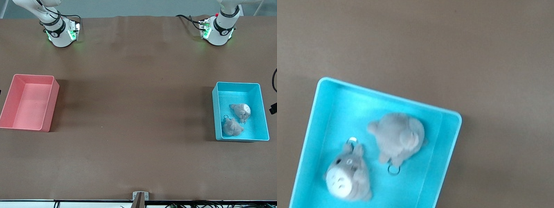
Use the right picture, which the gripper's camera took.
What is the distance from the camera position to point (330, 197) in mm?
535

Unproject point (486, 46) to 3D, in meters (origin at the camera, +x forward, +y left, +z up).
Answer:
(0.547, -0.138, 0.110)

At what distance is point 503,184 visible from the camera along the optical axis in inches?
22.19

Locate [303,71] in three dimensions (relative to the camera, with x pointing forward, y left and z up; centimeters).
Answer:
(51.9, 22.1, 6.4)

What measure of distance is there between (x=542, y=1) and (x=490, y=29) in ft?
0.364

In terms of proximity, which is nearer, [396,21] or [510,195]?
[396,21]

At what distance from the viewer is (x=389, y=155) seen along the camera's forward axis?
493 mm

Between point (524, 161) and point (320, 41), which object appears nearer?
point (320, 41)

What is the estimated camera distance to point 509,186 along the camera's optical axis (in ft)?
1.853

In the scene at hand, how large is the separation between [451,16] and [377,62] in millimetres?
168

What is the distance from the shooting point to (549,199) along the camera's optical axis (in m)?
0.573

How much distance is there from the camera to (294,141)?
0.523 m

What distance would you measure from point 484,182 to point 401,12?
0.380 meters

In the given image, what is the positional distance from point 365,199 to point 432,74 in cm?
28.4

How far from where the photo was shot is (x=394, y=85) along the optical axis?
0.536 m

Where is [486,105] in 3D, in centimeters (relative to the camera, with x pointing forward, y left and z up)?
(55.3, -14.2, -0.4)

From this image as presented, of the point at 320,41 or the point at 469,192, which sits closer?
the point at 320,41

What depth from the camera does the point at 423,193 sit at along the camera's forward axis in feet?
1.749

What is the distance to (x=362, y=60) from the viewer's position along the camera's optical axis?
1.733ft

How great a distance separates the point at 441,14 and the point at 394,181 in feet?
1.128

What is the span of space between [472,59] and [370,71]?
20.1cm
